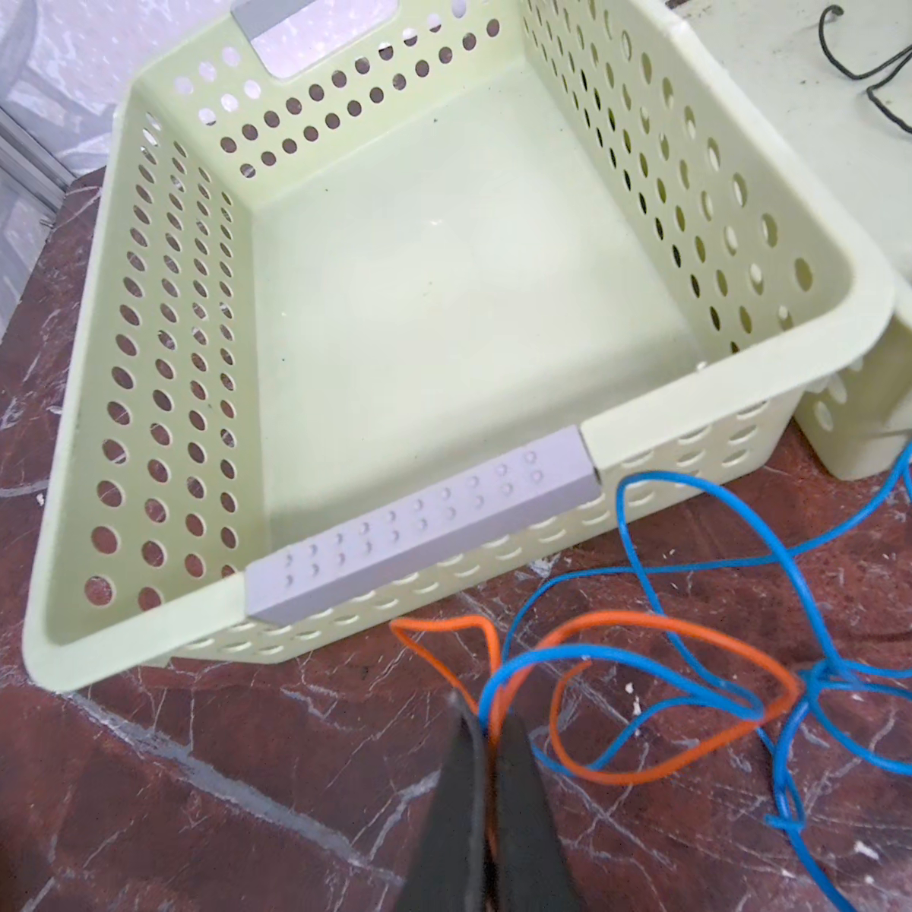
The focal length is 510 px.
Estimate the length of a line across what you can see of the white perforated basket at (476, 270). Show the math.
Real size: about 20.8 cm
Opposite edges: (63, 417), (772, 130)
Apparent size = sqrt((772 - 63)^2 + (417 - 130)^2) = 765 px
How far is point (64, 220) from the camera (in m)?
0.403
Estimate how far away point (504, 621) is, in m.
0.177
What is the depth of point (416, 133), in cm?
29.9
